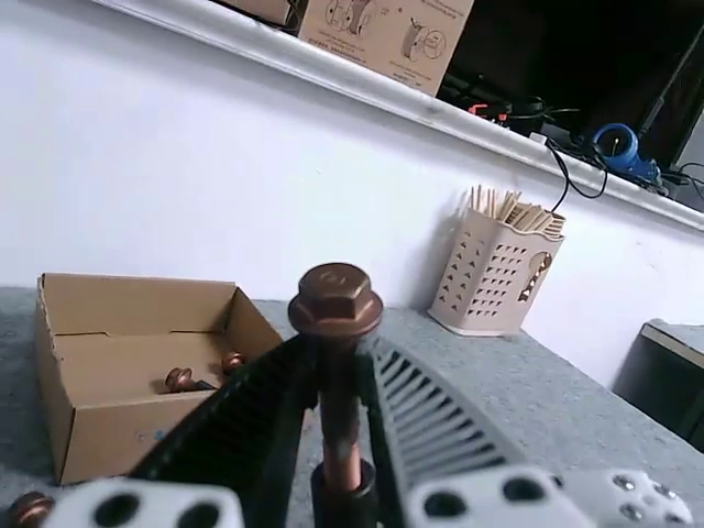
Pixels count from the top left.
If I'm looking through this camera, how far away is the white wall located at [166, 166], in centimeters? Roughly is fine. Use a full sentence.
The white wall located at [166, 166] lies at roughly 44 cm from the camera.

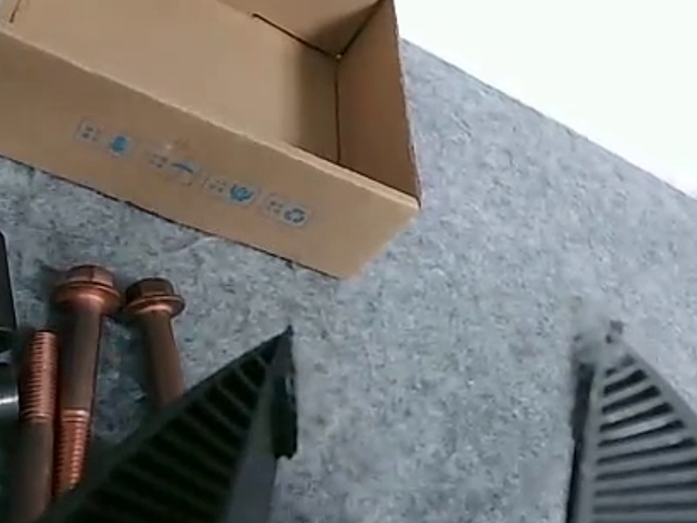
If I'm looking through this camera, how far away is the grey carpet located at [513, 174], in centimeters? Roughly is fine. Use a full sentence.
The grey carpet located at [513, 174] lies at roughly 45 cm from the camera.

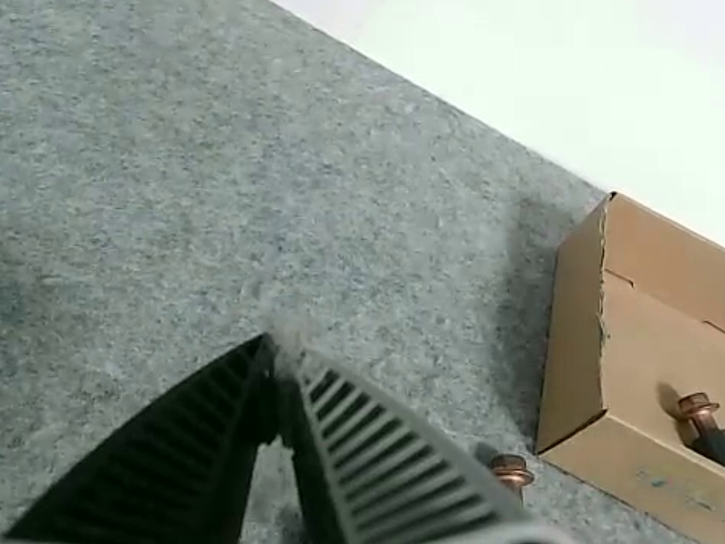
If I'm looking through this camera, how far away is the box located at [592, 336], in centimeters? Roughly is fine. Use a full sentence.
The box located at [592, 336] lies at roughly 33 cm from the camera.

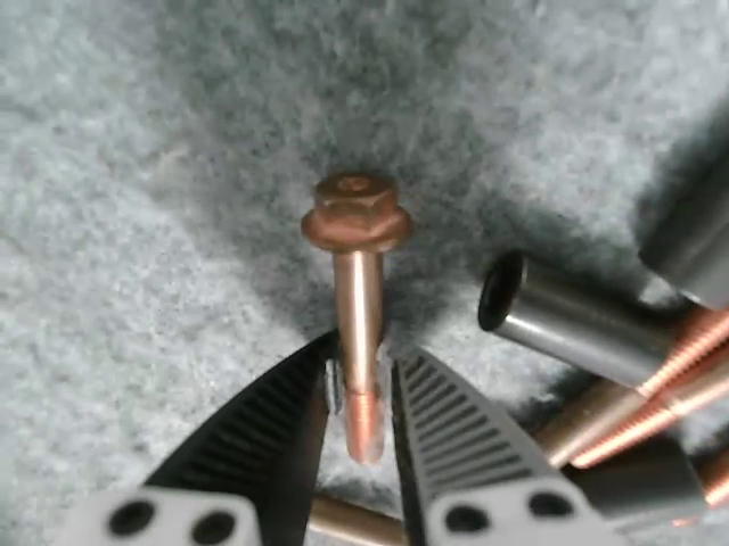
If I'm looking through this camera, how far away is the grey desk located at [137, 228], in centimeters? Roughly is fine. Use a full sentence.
The grey desk located at [137, 228] lies at roughly 12 cm from the camera.

